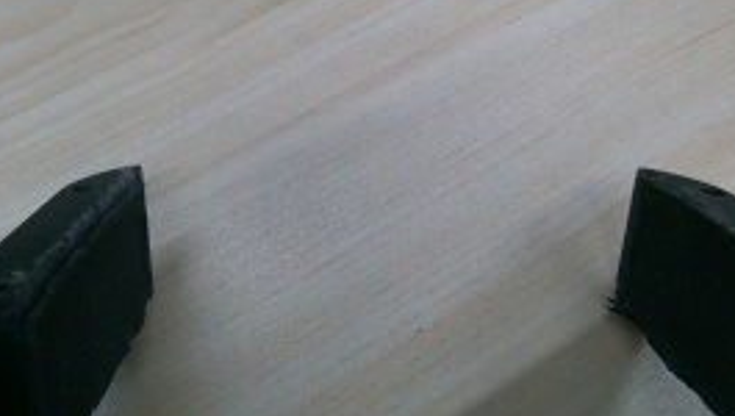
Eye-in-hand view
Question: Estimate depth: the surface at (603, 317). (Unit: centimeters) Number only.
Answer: 10.8

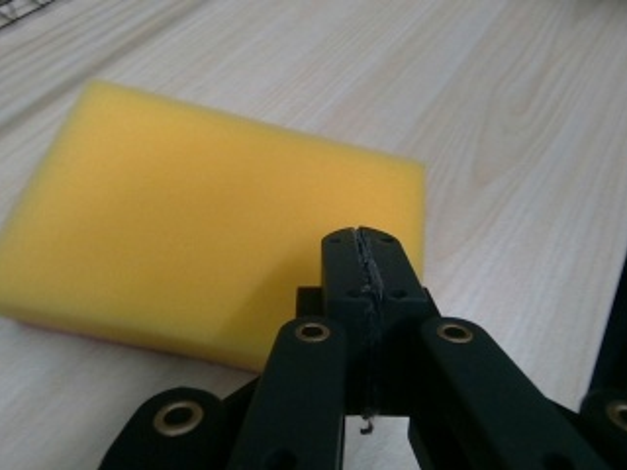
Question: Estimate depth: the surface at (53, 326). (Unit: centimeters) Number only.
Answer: 11.7

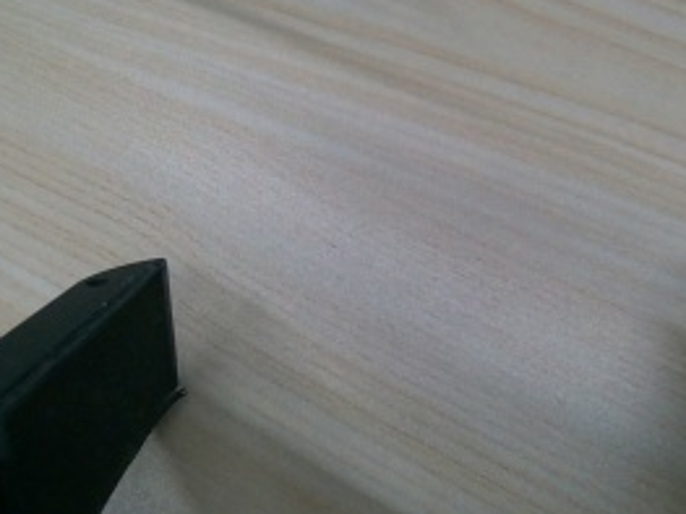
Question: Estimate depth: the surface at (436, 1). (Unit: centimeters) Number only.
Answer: 13.4

